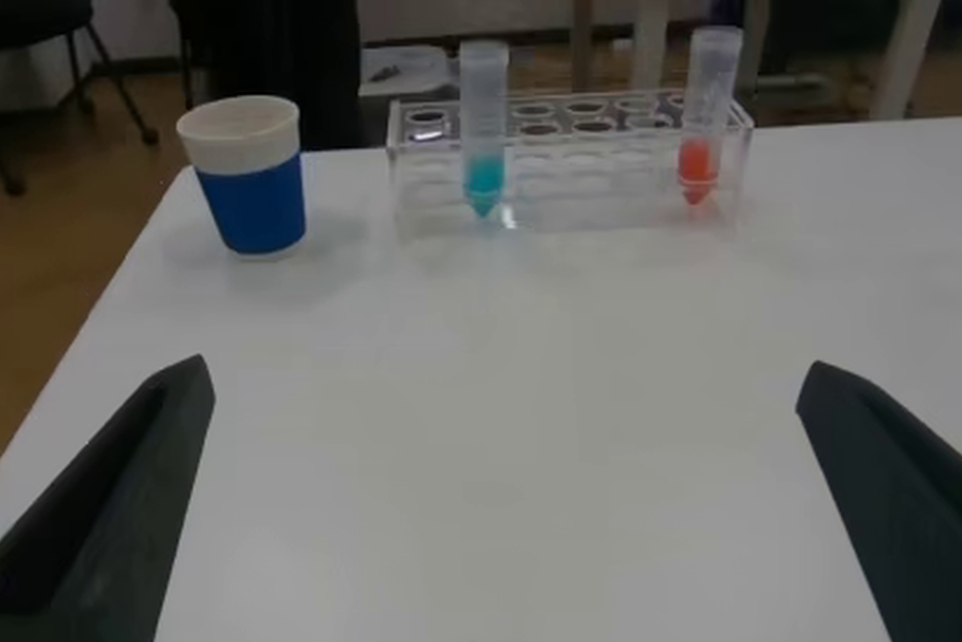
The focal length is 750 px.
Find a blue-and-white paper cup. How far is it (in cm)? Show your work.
Pixel: (252, 210)
Edges: (236, 99), (246, 254)
Size in pixels = sqrt((246 - 236)^2 + (254 - 99)^2) = 155 px
Physical size: about 10.3 cm
Distance from the camera = focal length * physical size / size in pixels = 750 * 10.3 / 155 = 49.8 cm
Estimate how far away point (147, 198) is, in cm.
227.5
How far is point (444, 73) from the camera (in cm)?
210.4
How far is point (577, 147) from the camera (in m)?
0.54
